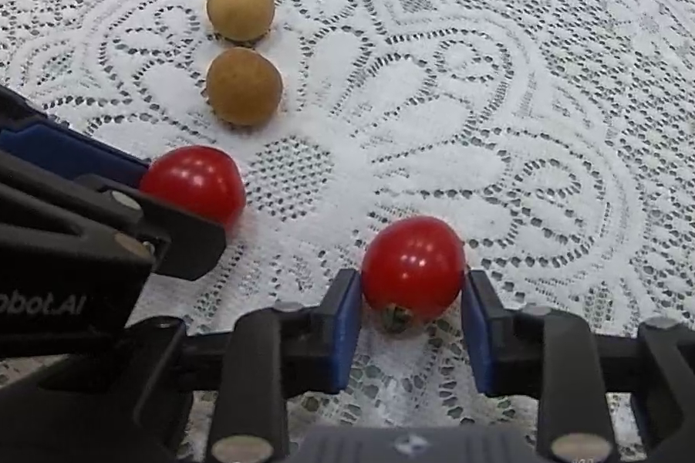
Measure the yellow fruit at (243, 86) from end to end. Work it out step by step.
Real span ~ 2.5 cm
Edges: (226, 121), (259, 55)
Span in the image = sqrt((259 - 226)**2 + (121 - 55)**2) = 74 px
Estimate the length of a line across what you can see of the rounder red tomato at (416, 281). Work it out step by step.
Real span ~ 2.7 cm
Edges: (395, 222), (431, 319)
Span in the image = sqrt((431 - 395)**2 + (319 - 222)**2) = 103 px
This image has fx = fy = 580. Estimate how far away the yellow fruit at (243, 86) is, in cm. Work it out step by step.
Distance from the camera = focal length * real span / span in the image = 580 * 2.5 / 74 = 19.6 cm
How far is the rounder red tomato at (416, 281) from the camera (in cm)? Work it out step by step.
Distance from the camera = focal length * real span / span in the image = 580 * 2.7 / 103 = 15.2 cm
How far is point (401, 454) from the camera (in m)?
0.05
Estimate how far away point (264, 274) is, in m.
0.17
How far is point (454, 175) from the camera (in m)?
0.21
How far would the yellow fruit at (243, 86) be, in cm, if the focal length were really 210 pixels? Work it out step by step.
Distance from the camera = focal length * real span / span in the image = 210 * 2.5 / 74 = 7.1 cm
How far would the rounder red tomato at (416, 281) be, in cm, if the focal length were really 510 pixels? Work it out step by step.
Distance from the camera = focal length * real span / span in the image = 510 * 2.7 / 103 = 13.4 cm
